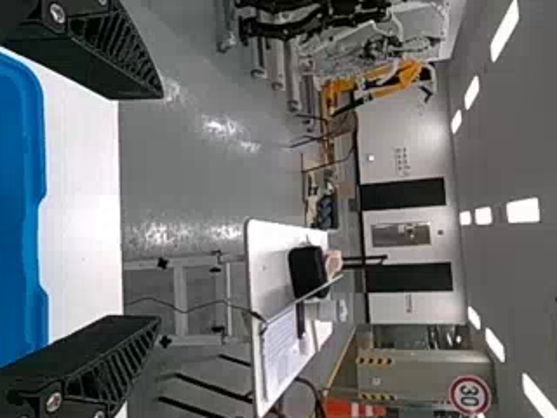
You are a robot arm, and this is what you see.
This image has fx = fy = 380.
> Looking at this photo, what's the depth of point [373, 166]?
8.89 meters
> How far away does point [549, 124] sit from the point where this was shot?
3.67 meters
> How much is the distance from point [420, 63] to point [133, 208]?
5.33 meters
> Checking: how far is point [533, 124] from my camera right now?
4.08 meters
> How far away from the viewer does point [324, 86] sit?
6.18 meters
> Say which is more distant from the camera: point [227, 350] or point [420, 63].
point [420, 63]
